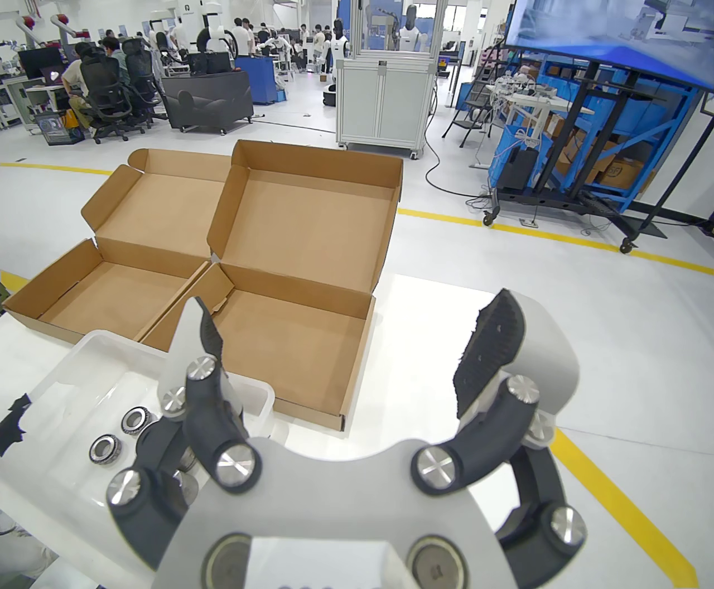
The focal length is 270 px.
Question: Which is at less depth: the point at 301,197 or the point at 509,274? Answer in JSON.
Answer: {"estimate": "point at 301,197"}

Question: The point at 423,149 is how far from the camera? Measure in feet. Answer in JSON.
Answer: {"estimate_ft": 10}

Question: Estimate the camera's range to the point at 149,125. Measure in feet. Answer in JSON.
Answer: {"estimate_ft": 11}

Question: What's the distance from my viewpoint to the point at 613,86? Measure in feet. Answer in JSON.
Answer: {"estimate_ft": 4}

